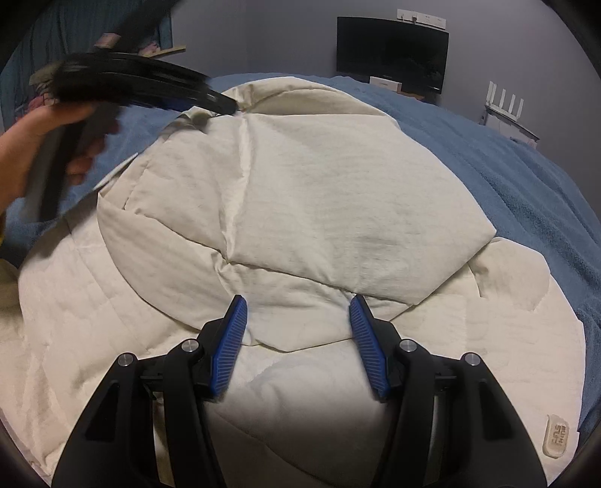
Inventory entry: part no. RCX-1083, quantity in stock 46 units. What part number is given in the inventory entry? The part number is RCX-1083.
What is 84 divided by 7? 12
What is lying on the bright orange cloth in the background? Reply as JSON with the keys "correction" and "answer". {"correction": "The cloth in the background is blue, not orange.", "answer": "A cream-white padded garment or fabric item lies on it."}
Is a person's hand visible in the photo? Yes, at the left.
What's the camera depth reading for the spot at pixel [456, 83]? approx. 33.9 in
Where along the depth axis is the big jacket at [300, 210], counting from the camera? approx. 5.1 in
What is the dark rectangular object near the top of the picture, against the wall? It looks like a flat screen, such as a TV or monitor.
